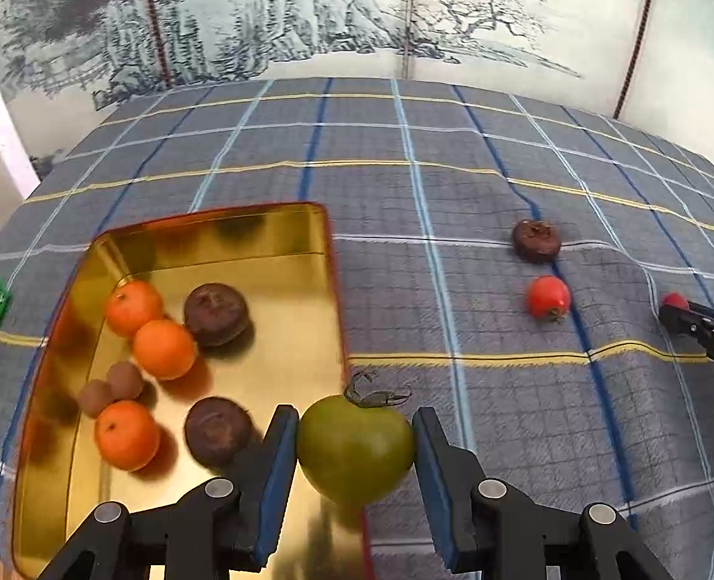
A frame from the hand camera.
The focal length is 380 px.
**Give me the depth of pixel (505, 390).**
around 0.213m

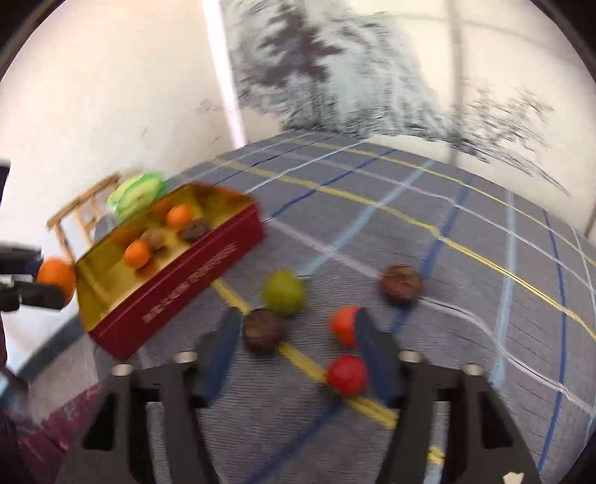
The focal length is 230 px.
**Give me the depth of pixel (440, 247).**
around 0.230m

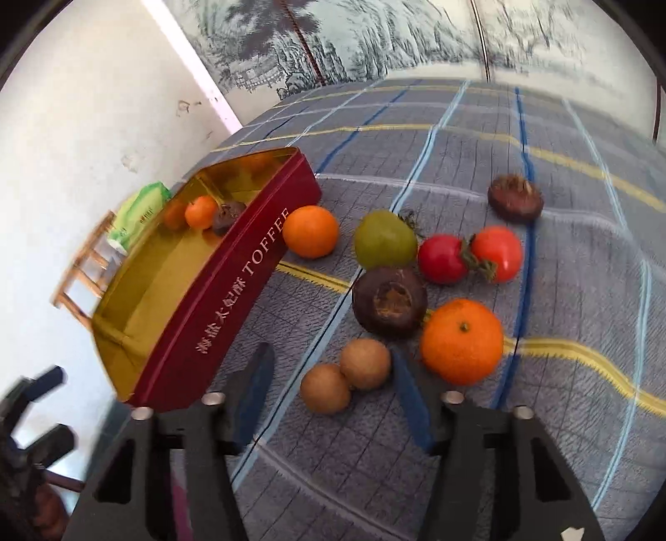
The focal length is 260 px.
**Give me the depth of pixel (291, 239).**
around 0.167m

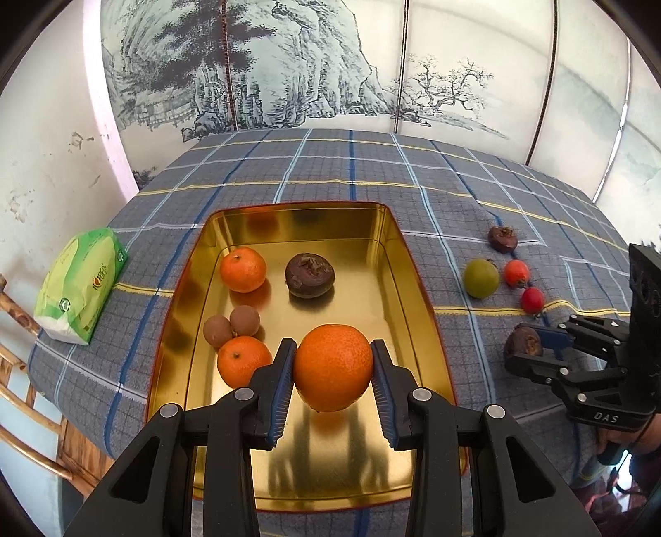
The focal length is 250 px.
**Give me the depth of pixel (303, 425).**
around 0.152m

